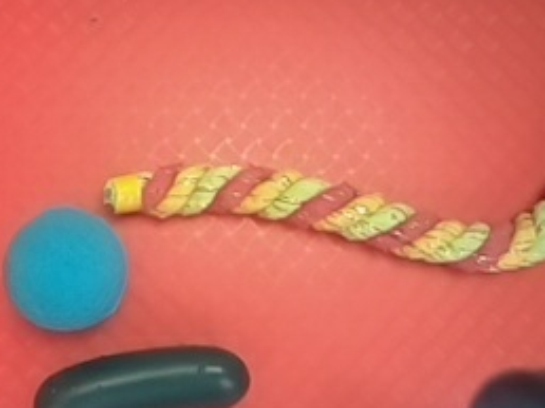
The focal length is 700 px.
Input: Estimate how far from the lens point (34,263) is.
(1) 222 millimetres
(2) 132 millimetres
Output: 1
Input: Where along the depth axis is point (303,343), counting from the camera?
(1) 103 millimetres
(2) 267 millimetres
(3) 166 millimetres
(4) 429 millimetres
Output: 2
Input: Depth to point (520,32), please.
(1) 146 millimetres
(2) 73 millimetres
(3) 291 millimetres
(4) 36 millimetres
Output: 3
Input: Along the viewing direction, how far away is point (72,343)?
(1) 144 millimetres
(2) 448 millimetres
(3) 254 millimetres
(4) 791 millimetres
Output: 3
